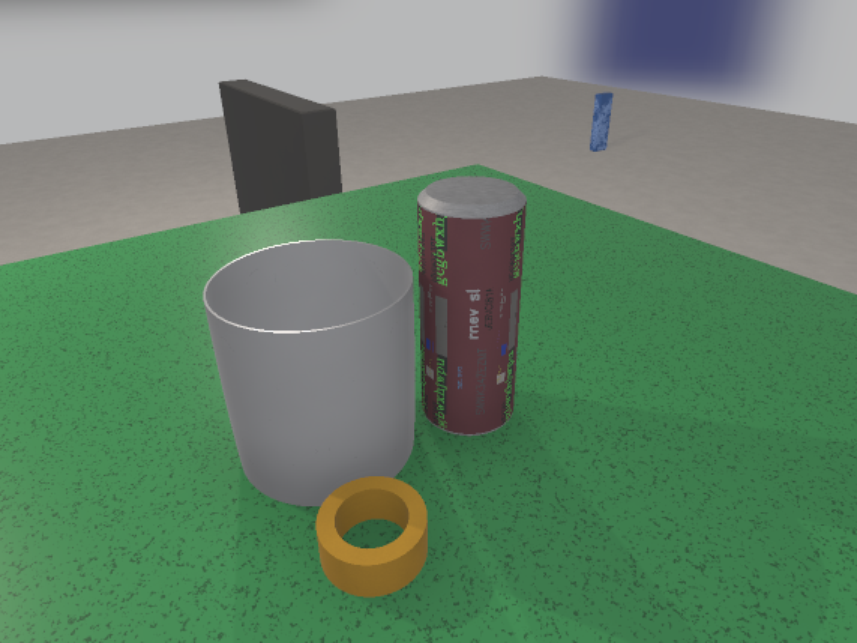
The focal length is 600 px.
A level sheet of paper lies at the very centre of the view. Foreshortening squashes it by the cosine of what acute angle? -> about 60°
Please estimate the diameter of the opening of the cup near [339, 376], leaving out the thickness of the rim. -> about 10 cm
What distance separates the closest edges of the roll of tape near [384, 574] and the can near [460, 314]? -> about 6 cm
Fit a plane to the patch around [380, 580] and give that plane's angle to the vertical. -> about 0°
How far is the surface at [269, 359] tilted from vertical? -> about 0°
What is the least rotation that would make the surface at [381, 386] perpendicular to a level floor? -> about 1°
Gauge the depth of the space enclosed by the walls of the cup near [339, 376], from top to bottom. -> about 10 cm
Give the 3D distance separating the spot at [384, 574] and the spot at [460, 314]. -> about 12 cm
